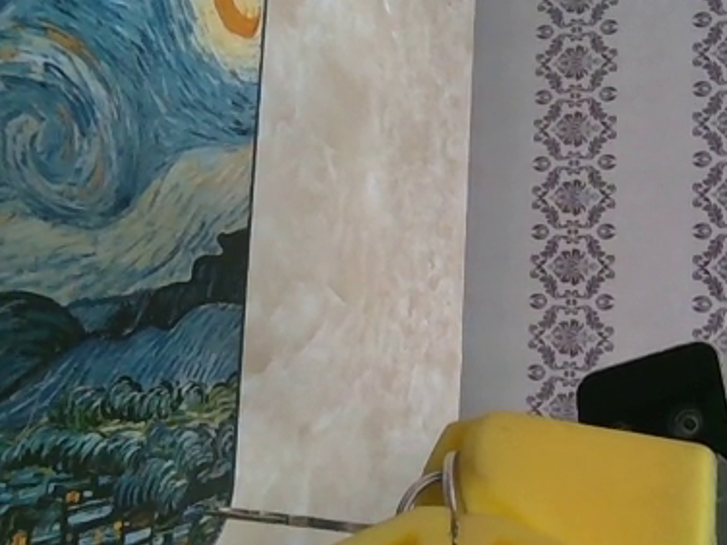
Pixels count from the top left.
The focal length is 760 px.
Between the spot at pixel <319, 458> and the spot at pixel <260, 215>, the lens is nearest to the spot at pixel <260, 215>.
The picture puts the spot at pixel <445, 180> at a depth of 53 cm.
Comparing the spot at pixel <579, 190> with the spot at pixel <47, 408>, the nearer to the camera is the spot at pixel <47, 408>.
